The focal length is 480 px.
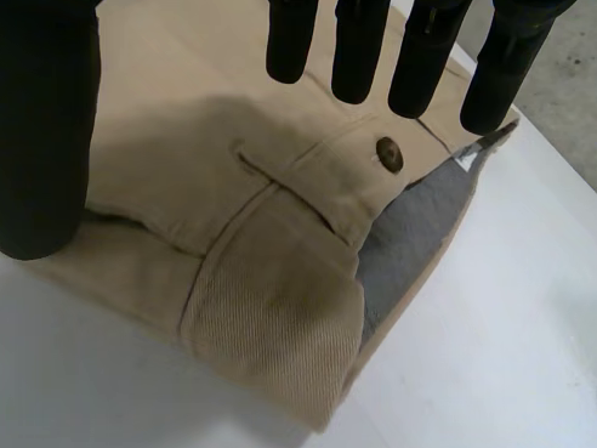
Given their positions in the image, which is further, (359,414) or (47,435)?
(359,414)

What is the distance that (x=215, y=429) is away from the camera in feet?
0.41

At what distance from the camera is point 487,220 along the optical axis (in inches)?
12.30

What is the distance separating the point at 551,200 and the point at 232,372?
1.279 ft

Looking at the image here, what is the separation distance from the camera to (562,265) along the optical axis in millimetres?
346

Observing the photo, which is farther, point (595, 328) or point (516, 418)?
point (595, 328)

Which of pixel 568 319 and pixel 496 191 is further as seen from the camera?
pixel 496 191

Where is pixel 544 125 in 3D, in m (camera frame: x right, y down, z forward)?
(0.300, -0.120, 0.596)

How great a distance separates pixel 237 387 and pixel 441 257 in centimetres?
14.5

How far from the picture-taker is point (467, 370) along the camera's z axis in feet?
0.67

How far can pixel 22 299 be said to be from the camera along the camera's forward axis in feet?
0.39

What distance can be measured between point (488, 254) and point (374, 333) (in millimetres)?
132

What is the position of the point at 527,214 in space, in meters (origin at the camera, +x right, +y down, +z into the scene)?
(0.172, -0.007, 0.366)

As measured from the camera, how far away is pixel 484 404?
197 mm

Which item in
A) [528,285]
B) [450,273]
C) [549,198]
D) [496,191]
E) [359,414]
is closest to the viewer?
[359,414]

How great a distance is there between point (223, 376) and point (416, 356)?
0.09m

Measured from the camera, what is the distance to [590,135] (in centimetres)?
57.1

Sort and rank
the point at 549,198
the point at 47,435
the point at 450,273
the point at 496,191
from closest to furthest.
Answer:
the point at 47,435 → the point at 450,273 → the point at 496,191 → the point at 549,198

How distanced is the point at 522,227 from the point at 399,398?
8.63 inches

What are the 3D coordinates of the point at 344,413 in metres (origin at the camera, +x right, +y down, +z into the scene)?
(0.015, 0.061, 0.152)

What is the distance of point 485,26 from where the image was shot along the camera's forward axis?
0.61 meters

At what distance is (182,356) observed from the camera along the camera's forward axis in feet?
0.43

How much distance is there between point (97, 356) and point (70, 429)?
0.74 inches
